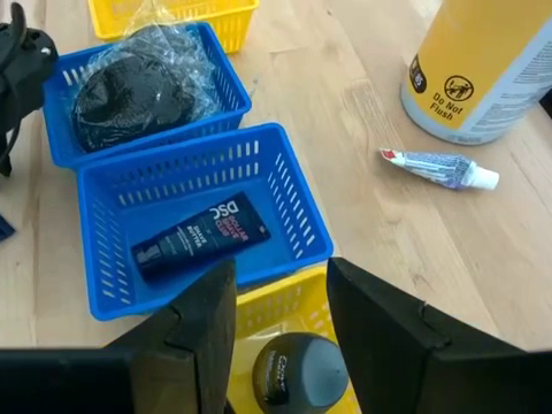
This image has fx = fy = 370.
### Longest visible extent of the dark tube?
1. 20.0 cm 2. 10.2 cm
2

### With the gripper opened to 7 cm, will the dark tube fit between the fingers?
1. No 2. Yes
2

### If I'm looking through this camera, how far away is the dark tube?
1. 3.3 cm 2. 13.5 cm 3. 6.6 cm 4. 27.5 cm
4

